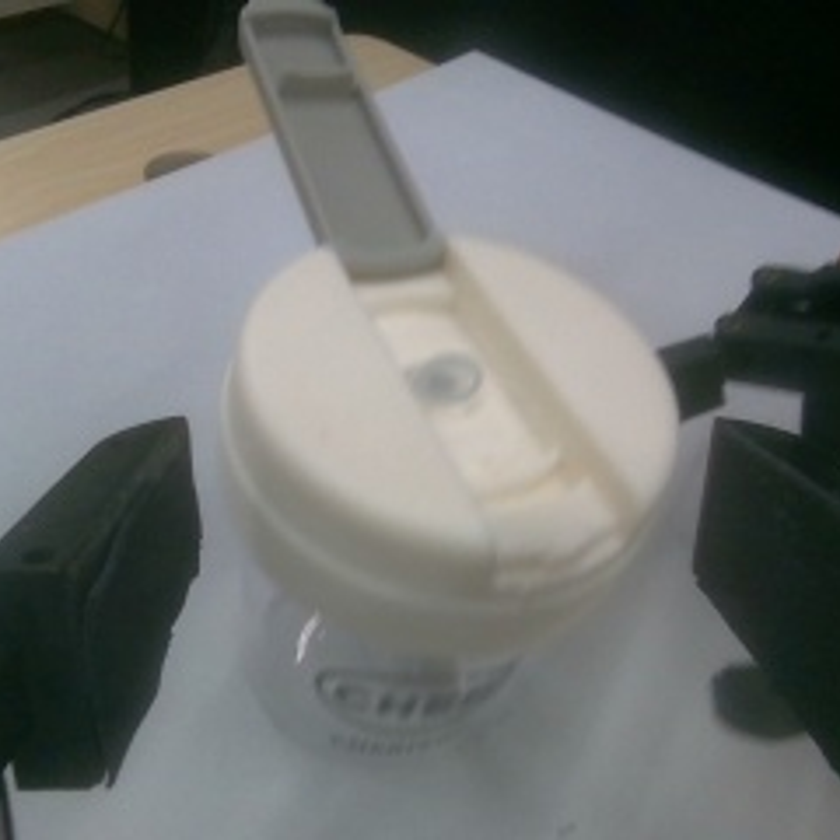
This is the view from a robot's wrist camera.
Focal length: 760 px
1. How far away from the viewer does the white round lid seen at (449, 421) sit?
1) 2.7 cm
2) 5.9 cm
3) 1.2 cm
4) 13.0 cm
4)
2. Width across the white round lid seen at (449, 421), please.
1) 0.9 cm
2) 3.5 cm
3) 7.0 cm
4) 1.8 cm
3)
